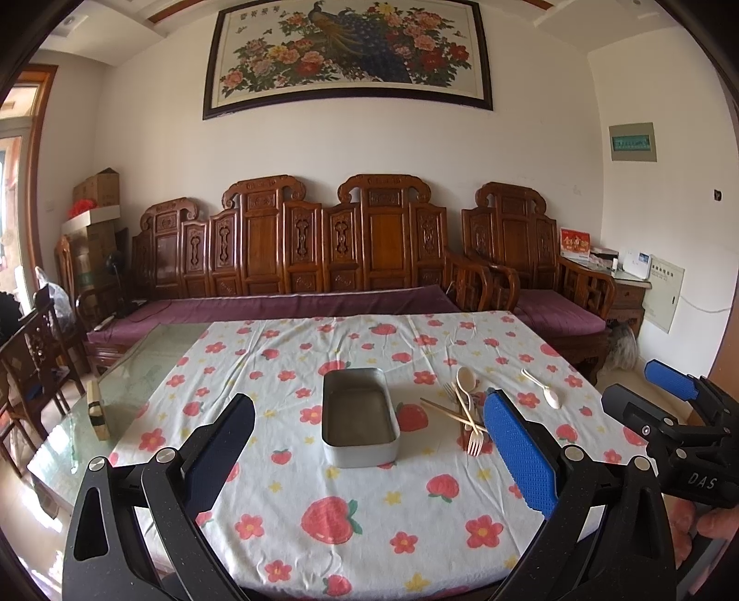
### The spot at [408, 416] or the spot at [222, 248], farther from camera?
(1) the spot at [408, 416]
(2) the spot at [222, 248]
2

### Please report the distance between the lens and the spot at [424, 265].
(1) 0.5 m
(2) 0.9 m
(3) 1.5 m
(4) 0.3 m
3

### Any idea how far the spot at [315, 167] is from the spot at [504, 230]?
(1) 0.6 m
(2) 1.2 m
2

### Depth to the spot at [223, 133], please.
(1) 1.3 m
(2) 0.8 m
1

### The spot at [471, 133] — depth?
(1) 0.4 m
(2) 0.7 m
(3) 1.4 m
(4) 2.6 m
3

